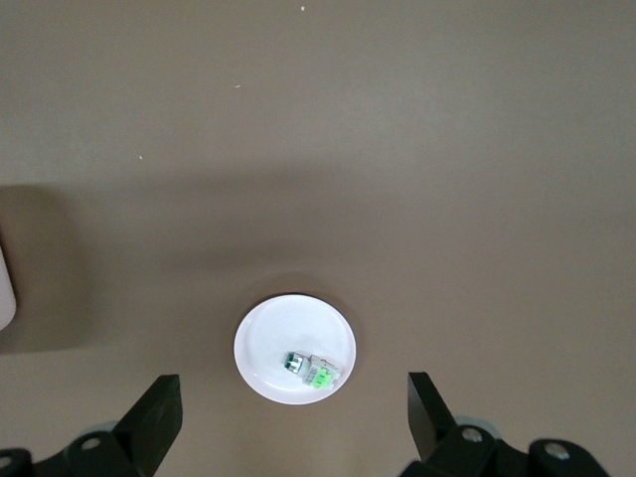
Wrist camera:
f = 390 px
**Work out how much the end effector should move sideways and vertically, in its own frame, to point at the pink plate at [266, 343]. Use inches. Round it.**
3 inches left; 6 inches down.

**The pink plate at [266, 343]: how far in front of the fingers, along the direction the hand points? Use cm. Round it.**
Approx. 41 centimeters.

